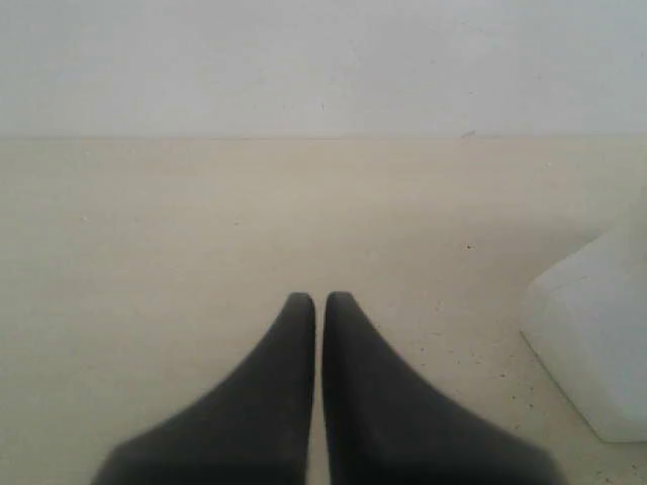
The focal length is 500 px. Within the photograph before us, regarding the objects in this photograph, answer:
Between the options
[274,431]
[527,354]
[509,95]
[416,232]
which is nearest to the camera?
[274,431]

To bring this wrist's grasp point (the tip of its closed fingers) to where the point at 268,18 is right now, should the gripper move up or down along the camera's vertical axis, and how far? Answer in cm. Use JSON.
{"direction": "up", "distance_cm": 29.1}

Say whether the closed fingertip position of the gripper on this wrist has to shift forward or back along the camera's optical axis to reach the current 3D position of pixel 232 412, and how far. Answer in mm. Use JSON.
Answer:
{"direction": "back", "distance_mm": 54}

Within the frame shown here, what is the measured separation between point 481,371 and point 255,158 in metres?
0.423

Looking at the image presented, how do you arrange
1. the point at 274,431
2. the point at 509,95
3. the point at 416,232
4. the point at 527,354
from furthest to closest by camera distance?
the point at 509,95, the point at 416,232, the point at 527,354, the point at 274,431

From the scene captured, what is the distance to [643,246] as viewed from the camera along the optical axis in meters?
0.333

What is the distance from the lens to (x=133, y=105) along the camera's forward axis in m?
0.683

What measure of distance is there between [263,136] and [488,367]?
1.557 feet

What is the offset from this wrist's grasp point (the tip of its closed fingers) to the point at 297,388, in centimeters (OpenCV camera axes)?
(-0.5, -0.7, -4.6)

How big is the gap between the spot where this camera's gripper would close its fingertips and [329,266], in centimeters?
35.7

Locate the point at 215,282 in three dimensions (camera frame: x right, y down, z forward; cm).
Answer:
(-9.4, 5.5, 44.8)

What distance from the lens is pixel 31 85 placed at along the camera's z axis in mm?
652

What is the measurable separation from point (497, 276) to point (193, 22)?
0.472 m

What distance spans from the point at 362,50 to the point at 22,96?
45.2 cm

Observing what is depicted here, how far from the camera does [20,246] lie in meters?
0.482

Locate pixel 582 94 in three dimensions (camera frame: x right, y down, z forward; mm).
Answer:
(395, -191, 759)

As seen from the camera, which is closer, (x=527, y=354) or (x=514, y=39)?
(x=527, y=354)

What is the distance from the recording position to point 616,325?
32.2 centimetres

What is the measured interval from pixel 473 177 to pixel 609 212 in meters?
0.161

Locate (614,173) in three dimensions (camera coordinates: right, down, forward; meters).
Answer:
(0.401, -0.065, 0.689)

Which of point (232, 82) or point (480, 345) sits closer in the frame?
point (480, 345)

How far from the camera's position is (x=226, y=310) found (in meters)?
0.416

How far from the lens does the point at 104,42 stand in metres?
0.632

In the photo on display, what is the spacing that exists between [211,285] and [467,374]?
0.225m

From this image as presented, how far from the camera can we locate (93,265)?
46.1 cm

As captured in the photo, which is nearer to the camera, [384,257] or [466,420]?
[466,420]

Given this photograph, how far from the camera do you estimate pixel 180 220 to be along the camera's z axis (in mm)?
534
